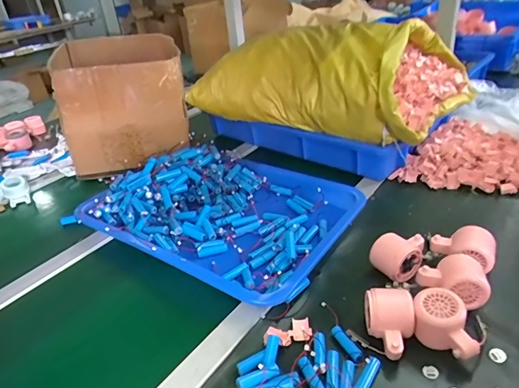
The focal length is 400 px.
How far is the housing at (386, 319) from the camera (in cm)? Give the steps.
Endpoints: (391, 288), (391, 360)
Actual size ≈ 8.8 cm
Size in pixels = 360 − 288 = 72 px
Depth = focal length × actual size / size in pixels = 400 × 8.8 / 72 = 48.9 cm
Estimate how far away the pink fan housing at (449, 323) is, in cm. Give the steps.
Endpoints: (454, 293), (454, 357)
Actual size ≈ 7.6 cm
Size in pixels = 357 − 293 = 64 px
Depth = focal length × actual size / size in pixels = 400 × 7.6 / 64 = 47.5 cm
